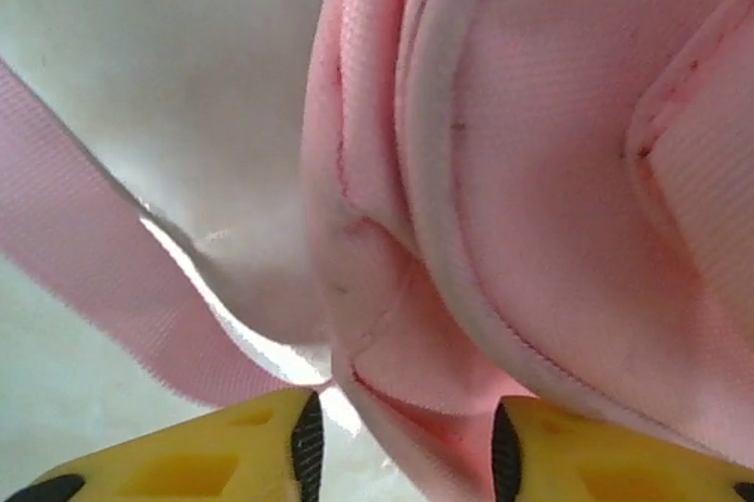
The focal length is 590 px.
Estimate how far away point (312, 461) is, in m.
0.092
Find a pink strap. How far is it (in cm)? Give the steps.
Location: (15, 175)
Edges: (21, 267), (113, 184)
Size in pixels = sqrt((113 - 21)**2 + (267 - 184)**2) = 124 px
Actual size ~ 2.7 cm
Distance from the camera = focal length * actual size / size in pixels = 590 * 2.7 / 124 = 12.8 cm
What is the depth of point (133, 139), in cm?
12.1
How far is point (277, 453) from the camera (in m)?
0.072
